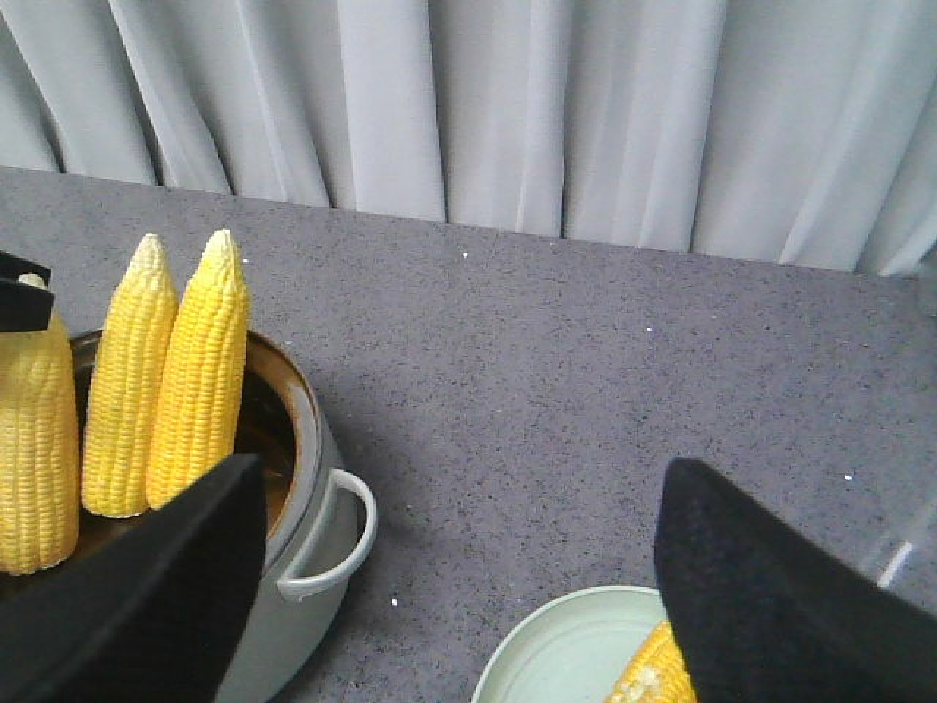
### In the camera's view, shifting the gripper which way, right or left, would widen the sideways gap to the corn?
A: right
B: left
A: right

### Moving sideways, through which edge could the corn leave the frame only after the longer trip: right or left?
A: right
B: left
A: right

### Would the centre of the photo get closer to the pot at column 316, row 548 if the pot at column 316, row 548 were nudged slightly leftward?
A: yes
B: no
B: no

